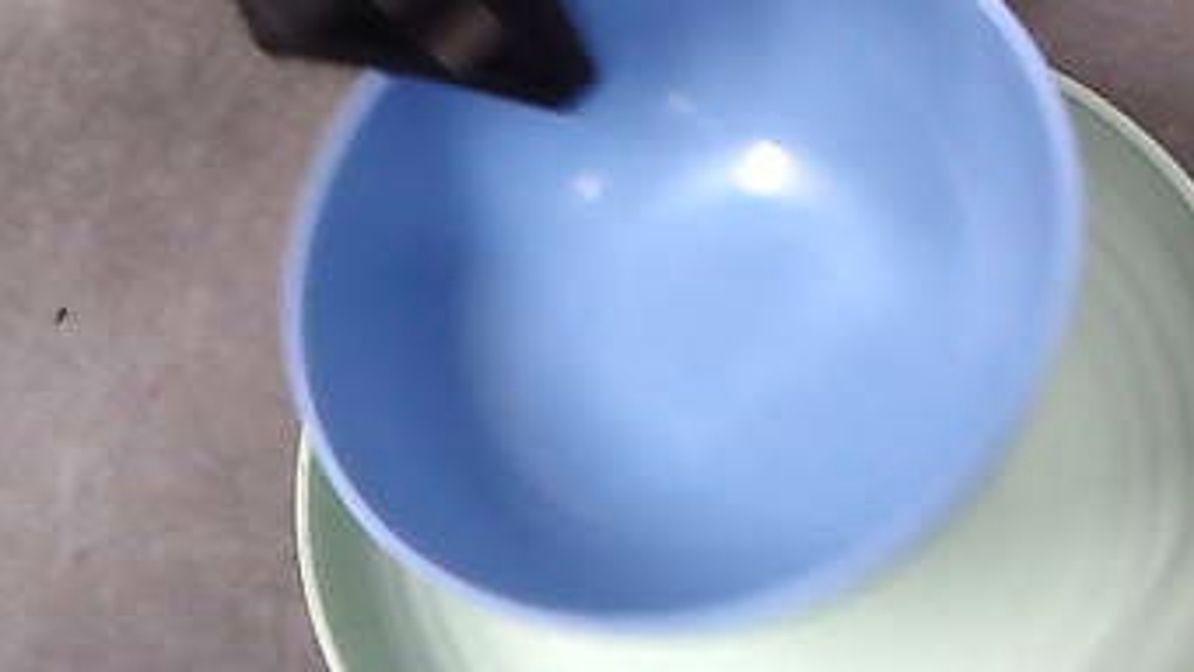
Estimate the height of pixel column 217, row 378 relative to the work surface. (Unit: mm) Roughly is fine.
0
